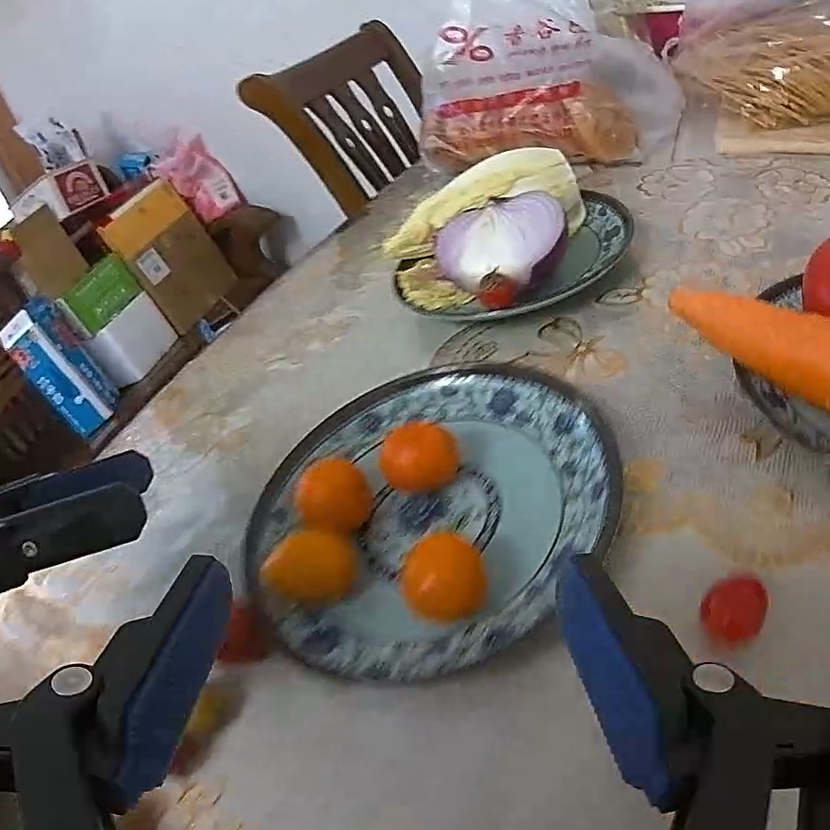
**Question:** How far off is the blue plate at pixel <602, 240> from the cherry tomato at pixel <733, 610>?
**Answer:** 28.5 centimeters.

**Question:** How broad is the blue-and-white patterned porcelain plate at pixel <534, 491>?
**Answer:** 16.7 centimeters.

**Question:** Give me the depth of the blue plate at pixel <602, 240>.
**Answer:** 37.3 centimeters.

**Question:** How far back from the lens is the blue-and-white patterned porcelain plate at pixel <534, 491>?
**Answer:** 24.4 centimeters.

